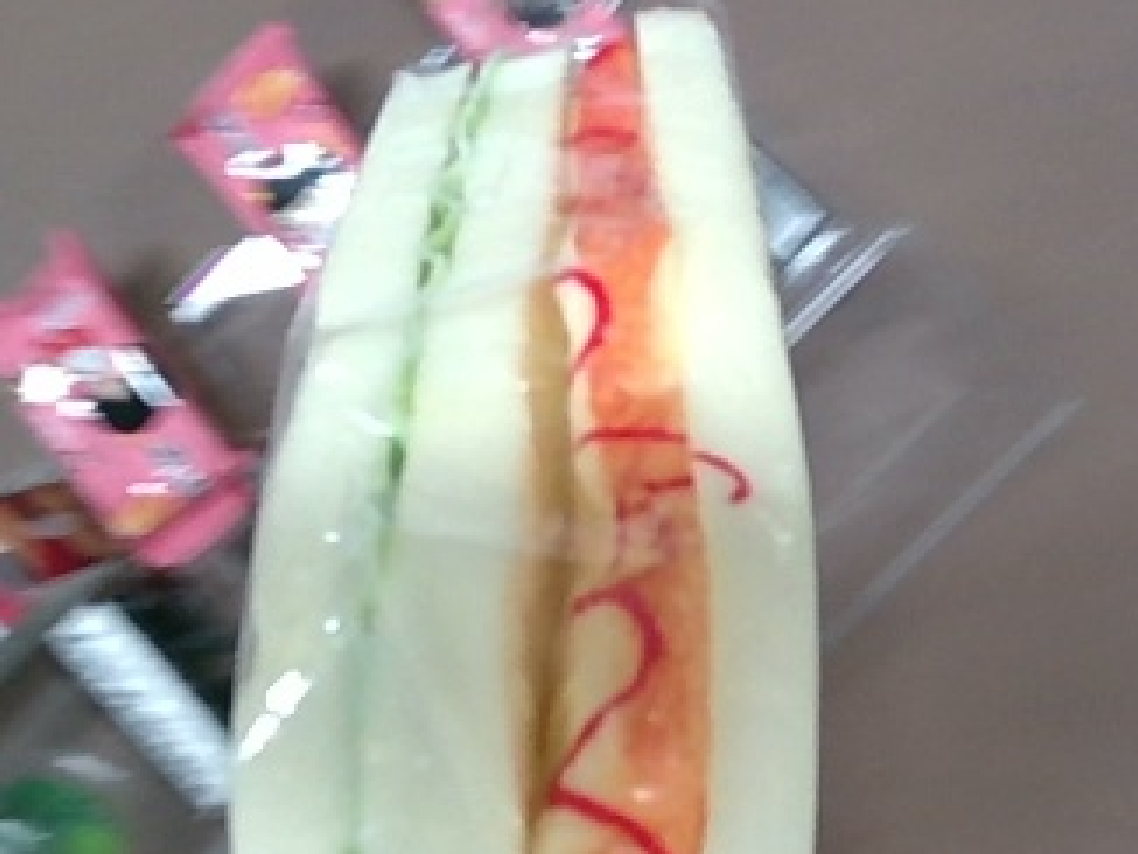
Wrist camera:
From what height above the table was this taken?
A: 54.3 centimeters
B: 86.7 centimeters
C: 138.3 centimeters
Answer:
A: 54.3 centimeters
